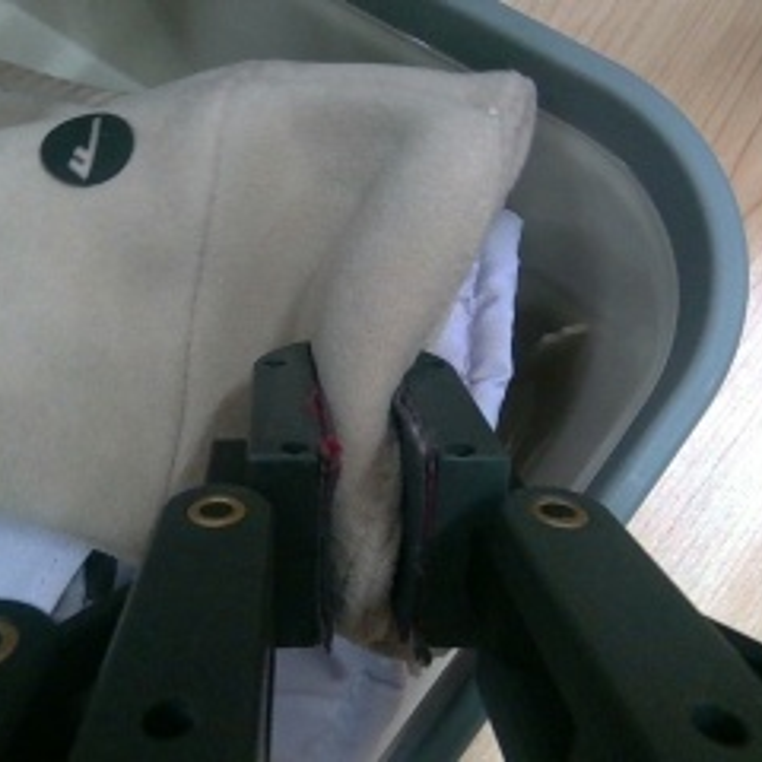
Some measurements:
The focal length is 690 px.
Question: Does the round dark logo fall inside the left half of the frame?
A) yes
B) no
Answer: A

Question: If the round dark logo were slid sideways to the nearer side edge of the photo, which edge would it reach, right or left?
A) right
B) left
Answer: B

